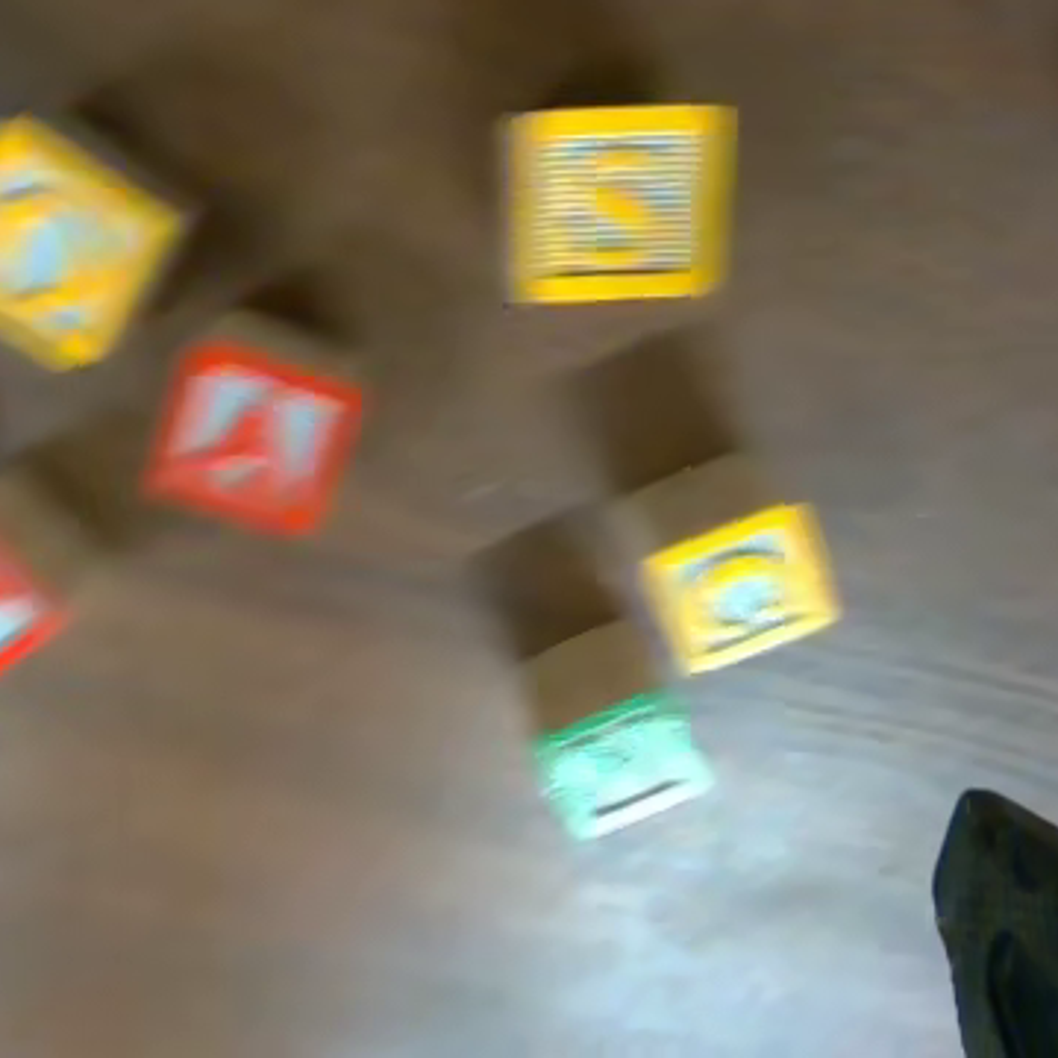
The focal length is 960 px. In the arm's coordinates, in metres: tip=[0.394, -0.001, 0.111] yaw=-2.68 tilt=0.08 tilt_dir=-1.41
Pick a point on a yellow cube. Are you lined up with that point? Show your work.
Yellow cube: at (621, 201)
Going straight down, the gripper lands at: (394, 476)
Error right in the image: about 0.037 m
Error up in the image: about 0.059 m
Image right, in the arm's axes = (cos(yaw), sin(yaw)) = (cos(-2.68), sin(-2.68)) = (-0.895, -0.445)
Image up, in the arm's axes = (-sin(yaw), cos(yaw)) = (0.445, -0.895)
Move = error right * image right + error up * image up = 0.037 * (-0.895, -0.445) + 0.059 * (0.445, -0.895) = (-0.007, -0.069) m
Target = tip + move = (0.394, -0.001) + (-0.007, -0.069) = (0.387, -0.070) m
Distance to move = sqrt((-0.007)^2 + (-0.069)^2) = 0.069 m
Lined up (within 0.02 m)? 0.069 >= 0.02, so no
